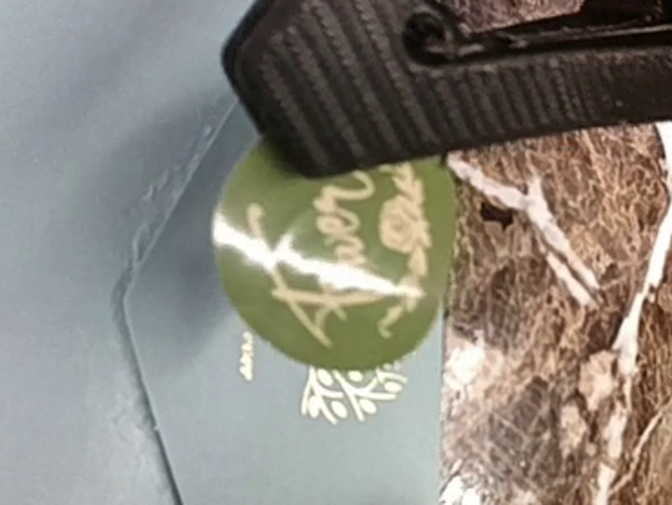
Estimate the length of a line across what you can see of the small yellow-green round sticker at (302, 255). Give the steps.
True size ≈ 2.5 cm
Edge pixels: (215, 246), (447, 271)
Size in pixels = √((447 − 215)² + (271 − 246)²) = 233 px
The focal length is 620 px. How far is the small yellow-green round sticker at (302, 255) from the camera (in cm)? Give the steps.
Depth = focal length × true size ÷ size in pixels = 620 × 2.5 ÷ 233 = 6.7 cm
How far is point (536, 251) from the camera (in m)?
0.135
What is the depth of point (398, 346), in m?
0.067
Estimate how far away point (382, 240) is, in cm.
6.5
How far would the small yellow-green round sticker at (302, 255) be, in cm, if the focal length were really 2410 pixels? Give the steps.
Depth = focal length × true size ÷ size in pixels = 2410 × 2.5 ÷ 233 = 25.9 cm
